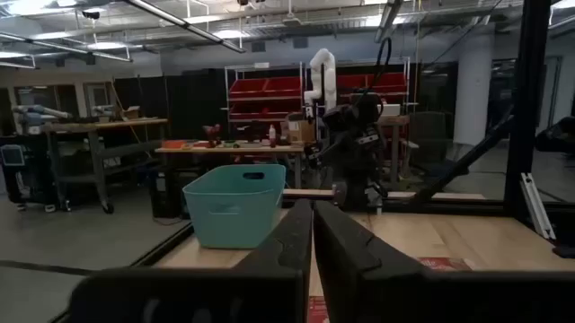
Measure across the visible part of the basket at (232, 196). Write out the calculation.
True size ≈ 16.7 cm
Opposite edges: (188, 208), (280, 205)
Size in pixels = √((280 − 188)² + (208 − 205)²) = 92 px
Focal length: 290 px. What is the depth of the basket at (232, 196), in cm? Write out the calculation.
Depth = focal length × true size ÷ size in pixels = 290 × 16.7 ÷ 92 = 52.6 cm
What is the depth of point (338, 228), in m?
0.079
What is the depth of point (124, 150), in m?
3.514
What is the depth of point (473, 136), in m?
4.317
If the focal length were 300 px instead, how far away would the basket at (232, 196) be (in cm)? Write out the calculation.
Depth = focal length × true size ÷ size in pixels = 300 × 16.7 ÷ 92 = 54.5 cm
